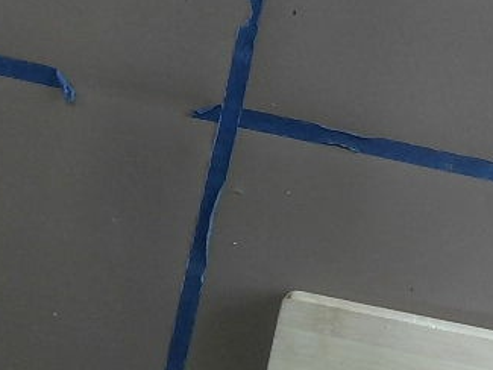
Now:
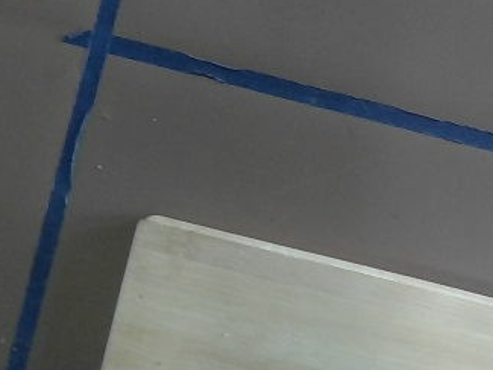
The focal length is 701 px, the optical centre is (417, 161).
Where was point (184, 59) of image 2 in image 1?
[317, 130]
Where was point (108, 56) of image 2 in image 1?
[239, 130]
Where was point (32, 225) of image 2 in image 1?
[168, 305]
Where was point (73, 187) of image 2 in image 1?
[209, 265]
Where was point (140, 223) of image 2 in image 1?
[284, 301]
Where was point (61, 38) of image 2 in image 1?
[191, 113]
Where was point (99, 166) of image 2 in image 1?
[234, 242]
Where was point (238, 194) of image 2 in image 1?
[377, 266]
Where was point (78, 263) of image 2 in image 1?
[216, 342]
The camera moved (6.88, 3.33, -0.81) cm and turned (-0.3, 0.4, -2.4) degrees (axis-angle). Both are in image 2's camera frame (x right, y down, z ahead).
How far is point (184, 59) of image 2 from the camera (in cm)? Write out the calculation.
Match in image 1: (317, 130)
Lens distortion: small
With the camera's turn undone = (317, 130) rotated by (0.3, -0.4, 2.4) degrees = (313, 122)
Parallax in x = 313 - 184 = 129 px
Pixels from centre = 313 - 417 = -104 px
Depth = (focal length · move right - pixels from centre · move ahead) / parallax = (701 · 6.88 - (-104) · (-0.81)) / 129 = (4822.88 - 84.24) / 129 = 4738.64 / 129 = 36.7 cm
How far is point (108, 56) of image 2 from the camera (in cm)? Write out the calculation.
Match in image 1: (239, 130)
Lens distortion: small
With the camera's turn undone = (239, 130) rotated by (0.3, -0.4, 2.4) degrees = (235, 119)
Parallax in x = 235 - 108 = 127 px
Pixels from centre = 235 - 417 = -182 px
Depth = (focal length · move right - pixels from centre · move ahead) / parallax = (701 · 6.88 - (-182) · (-0.81)) / 127 = (4822.88 - 147.42) / 127 = 4675.46 / 127 = 36.8 cm
